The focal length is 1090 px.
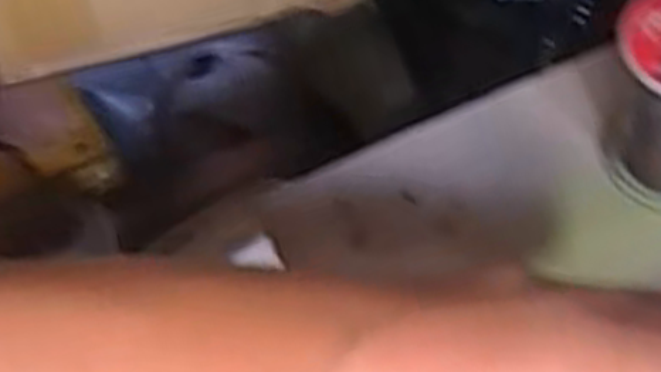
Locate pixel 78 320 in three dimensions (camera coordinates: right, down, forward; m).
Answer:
(-0.073, 0.039, 0.326)

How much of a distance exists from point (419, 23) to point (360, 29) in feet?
0.21

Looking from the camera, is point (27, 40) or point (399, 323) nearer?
point (399, 323)

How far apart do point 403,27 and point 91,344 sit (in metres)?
0.68

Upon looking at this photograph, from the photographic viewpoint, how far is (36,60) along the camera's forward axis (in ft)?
2.24

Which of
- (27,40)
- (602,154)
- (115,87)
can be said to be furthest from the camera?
(115,87)

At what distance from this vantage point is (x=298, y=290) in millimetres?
323

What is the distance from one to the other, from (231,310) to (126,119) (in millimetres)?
618

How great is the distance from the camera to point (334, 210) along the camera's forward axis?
0.46 metres

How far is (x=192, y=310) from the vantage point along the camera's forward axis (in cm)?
32.3

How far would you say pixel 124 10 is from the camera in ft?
2.26

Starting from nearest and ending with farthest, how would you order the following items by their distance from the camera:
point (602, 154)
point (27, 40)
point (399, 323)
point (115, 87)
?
point (399, 323)
point (602, 154)
point (27, 40)
point (115, 87)

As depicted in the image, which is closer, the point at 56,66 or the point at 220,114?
the point at 56,66

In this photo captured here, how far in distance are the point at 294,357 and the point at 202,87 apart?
63.3 cm

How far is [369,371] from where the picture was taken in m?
0.31

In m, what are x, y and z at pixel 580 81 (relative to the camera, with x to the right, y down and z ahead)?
(0.109, -0.046, 0.470)

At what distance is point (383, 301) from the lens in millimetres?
317

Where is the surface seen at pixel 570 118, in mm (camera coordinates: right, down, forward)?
(102, -29, 458)

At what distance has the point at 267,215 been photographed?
46.4cm

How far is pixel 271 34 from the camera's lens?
932 millimetres

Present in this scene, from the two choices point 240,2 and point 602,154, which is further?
point 240,2

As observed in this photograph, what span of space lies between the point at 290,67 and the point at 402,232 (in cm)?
49.3

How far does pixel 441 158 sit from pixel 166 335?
0.18 m
